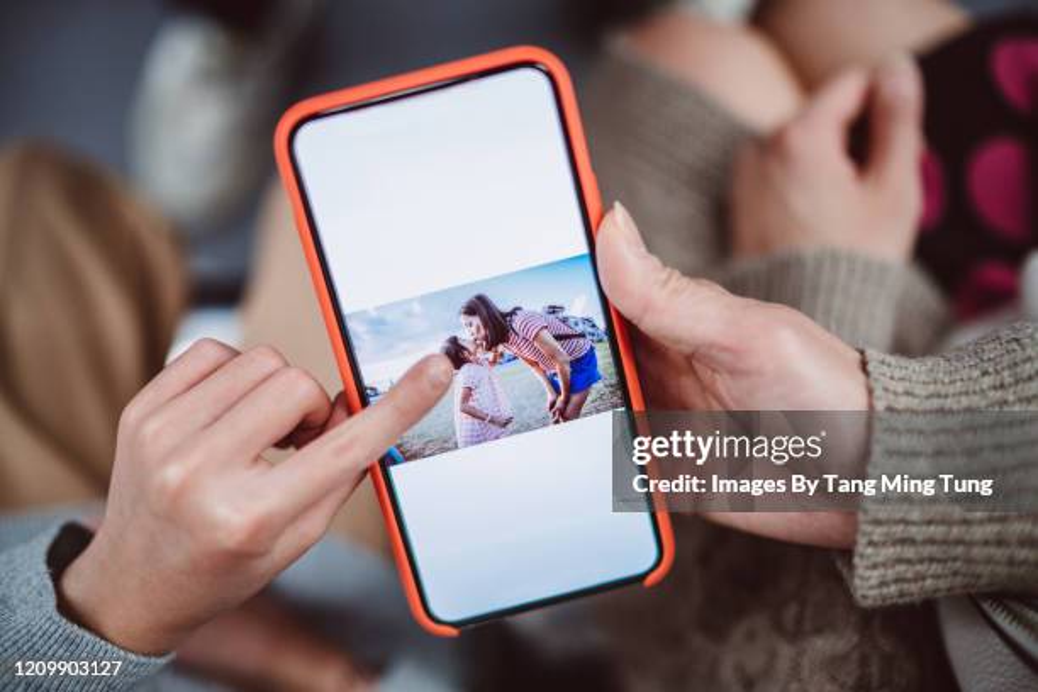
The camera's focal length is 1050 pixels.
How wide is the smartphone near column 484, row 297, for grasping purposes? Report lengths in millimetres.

roughly 77 millimetres

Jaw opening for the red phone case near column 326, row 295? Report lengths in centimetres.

roughly 7.9 centimetres

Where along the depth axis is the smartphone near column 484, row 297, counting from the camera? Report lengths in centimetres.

roughly 29.8 centimetres

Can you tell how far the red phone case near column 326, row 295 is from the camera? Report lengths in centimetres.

roughly 30.0 centimetres

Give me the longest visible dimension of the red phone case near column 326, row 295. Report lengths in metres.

roughly 0.155 metres

